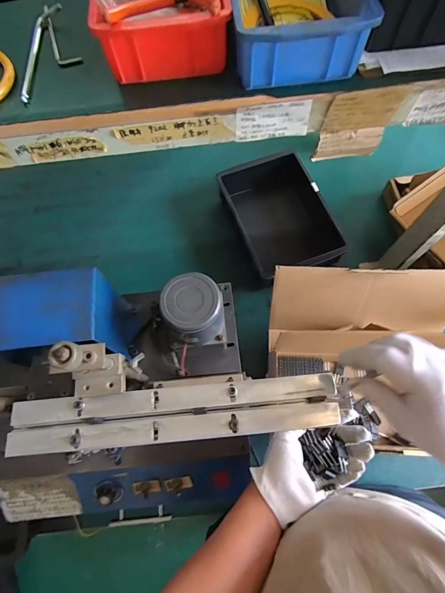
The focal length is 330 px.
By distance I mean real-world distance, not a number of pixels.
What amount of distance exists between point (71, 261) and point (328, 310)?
1.863 ft

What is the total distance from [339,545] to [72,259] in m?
0.715

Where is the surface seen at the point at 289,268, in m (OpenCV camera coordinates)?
(0.111, -0.045, 0.550)

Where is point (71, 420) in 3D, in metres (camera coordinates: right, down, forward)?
(-0.165, 0.136, 0.365)

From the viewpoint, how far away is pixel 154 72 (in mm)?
351

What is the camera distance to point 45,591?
3.666 feet

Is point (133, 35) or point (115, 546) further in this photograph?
point (115, 546)

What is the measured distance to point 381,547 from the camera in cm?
30.1

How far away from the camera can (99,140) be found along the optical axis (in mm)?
377

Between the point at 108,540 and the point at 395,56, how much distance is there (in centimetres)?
148.8

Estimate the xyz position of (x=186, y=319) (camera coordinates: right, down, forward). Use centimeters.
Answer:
(-4.4, 2.8, 40.2)

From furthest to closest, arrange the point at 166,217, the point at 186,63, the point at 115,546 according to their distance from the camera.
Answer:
1. the point at 115,546
2. the point at 166,217
3. the point at 186,63

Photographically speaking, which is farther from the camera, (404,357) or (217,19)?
(217,19)

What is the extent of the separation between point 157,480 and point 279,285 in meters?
0.357

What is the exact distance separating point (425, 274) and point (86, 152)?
1.729 feet

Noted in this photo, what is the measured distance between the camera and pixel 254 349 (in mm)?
746

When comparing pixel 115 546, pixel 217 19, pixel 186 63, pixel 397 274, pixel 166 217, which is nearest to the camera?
pixel 217 19

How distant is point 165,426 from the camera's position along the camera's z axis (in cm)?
36.1

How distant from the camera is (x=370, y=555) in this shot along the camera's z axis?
0.294 m

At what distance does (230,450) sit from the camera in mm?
463

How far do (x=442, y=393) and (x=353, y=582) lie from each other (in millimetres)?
171

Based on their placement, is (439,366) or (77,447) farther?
(77,447)

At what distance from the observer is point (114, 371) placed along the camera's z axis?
1.153ft
